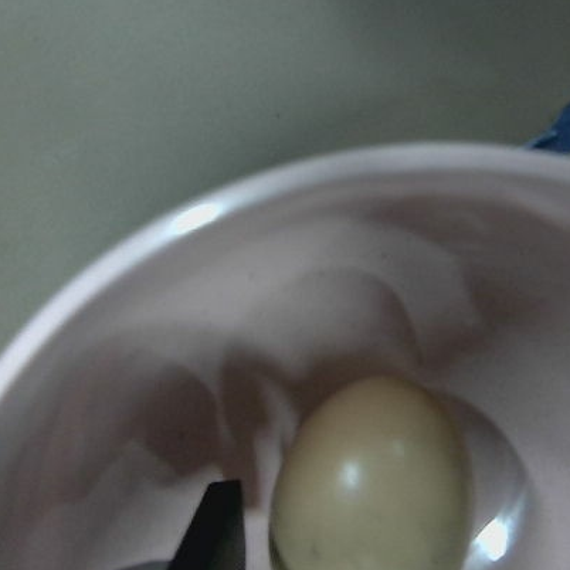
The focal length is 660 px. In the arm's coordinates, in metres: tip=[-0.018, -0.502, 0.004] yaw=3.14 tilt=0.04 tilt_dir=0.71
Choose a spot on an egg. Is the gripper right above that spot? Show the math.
Egg: at (373, 492)
Spot straight below the gripper: (413, 504)
Gap right in the picture ≈ -0.010 m
Gap up in the picture ≈ 0.018 m
Picture right, in the arm's axes = (cos(yaw), sin(yaw)) = (cos(3.14), sin(3.14)) = (-1.000, 0.002)
Picture up, in the arm's axes = (-sin(yaw), cos(yaw)) = (-0.002, -1.000)
Move = gap right × picture right + gap up × picture up = -0.010 × (-1.000, 0.002) + 0.018 × (-0.002, -1.000) = (0.010, -0.018) m
Goal = tip + move = (-0.018, -0.502) + (0.010, -0.018) = (-0.008, -0.520) m
Length of the move = √(0.010² + (-0.018)²) = 0.021 m
Lined up (within 0.02 m)? 0.021 ≥ 0.02, so no
